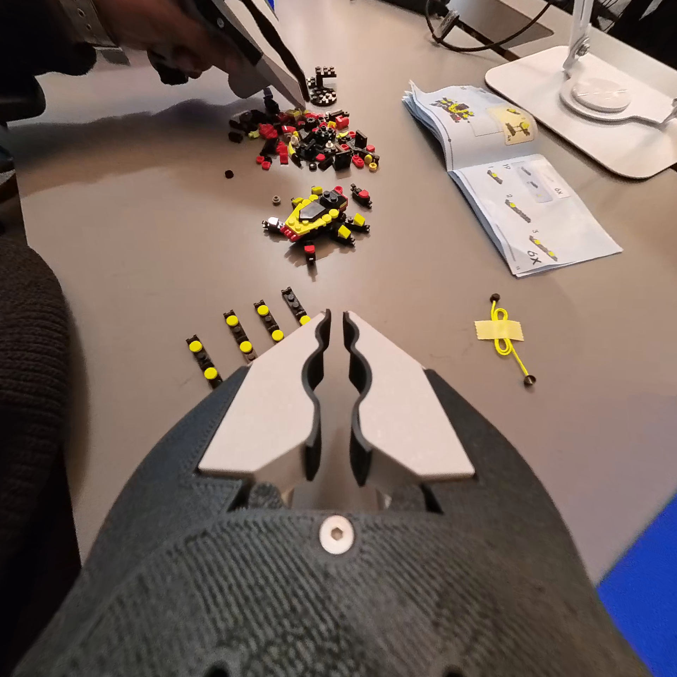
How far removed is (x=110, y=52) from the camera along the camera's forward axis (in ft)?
1.105

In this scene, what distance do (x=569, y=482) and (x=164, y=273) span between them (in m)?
0.321

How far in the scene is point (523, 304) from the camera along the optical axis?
0.224m

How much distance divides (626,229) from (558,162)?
0.098m

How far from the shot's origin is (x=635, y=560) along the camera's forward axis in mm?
150

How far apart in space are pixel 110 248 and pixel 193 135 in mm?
159

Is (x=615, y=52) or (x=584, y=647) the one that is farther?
(x=615, y=52)

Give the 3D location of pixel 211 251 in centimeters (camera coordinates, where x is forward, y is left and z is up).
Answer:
(24.1, 10.8, 7.3)

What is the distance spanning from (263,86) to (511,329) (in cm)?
33.5

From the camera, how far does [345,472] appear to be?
174 millimetres

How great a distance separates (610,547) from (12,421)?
320 millimetres

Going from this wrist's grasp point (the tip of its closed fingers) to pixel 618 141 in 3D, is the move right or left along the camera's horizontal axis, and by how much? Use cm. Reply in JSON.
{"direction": "right", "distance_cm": 29.8}

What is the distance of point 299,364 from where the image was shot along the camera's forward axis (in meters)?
0.096

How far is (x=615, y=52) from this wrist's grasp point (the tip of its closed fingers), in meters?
0.577

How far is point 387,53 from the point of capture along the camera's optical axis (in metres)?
0.378

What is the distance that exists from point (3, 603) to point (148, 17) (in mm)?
414

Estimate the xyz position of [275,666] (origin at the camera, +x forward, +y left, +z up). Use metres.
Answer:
(0.037, 0.008, -0.043)

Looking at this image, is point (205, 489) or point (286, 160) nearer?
point (205, 489)

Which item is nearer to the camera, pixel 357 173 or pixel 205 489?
pixel 205 489

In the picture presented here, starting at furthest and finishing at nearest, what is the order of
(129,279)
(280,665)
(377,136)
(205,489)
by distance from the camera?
(377,136)
(129,279)
(205,489)
(280,665)

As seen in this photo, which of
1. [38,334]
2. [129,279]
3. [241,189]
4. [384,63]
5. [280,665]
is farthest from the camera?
[384,63]

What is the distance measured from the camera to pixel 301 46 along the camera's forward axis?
1.255 ft

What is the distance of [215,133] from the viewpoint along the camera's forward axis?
1.001 ft

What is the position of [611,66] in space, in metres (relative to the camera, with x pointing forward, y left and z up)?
(0.368, -0.354, 0.353)

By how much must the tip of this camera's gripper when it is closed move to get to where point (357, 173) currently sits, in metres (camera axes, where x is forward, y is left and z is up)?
(0.131, -0.019, 0.150)

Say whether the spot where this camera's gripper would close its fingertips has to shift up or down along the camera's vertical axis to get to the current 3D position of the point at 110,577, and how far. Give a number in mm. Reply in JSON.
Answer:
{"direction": "down", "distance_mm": 55}

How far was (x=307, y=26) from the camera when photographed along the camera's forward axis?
1.327 feet
